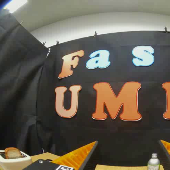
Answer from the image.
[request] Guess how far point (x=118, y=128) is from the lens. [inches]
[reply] Looks like 27.3 in.
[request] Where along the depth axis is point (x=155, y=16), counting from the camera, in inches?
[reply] 56.2 in, roughly.
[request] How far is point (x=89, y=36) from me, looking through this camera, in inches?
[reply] It's about 58.2 in away.
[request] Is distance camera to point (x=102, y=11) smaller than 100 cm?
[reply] no
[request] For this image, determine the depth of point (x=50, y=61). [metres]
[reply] That's 1.437 m.
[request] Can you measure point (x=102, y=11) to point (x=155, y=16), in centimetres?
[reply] Around 102.9 cm, point to point.
